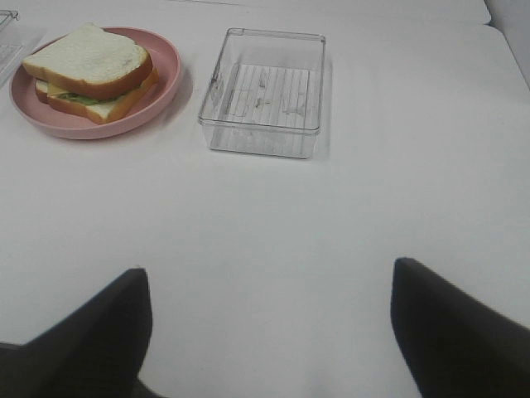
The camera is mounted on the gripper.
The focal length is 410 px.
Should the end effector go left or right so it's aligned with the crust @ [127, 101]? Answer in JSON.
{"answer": "left"}
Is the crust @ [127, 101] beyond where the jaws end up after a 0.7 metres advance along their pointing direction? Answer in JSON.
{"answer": false}
